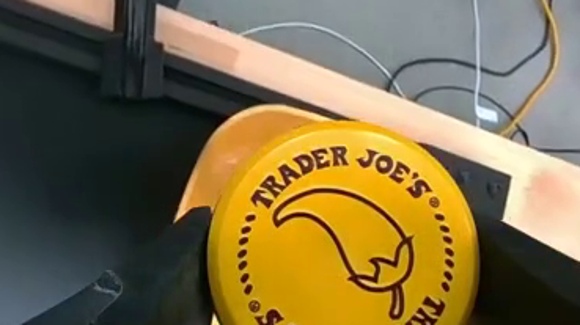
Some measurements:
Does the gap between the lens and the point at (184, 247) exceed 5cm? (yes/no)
Yes.
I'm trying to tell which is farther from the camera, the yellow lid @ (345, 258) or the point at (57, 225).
The point at (57, 225).
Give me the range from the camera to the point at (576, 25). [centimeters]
144.0cm.
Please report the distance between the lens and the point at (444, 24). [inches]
51.0in.
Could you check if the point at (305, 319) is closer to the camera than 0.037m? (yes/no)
No.
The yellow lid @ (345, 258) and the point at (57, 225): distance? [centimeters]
17.9cm.
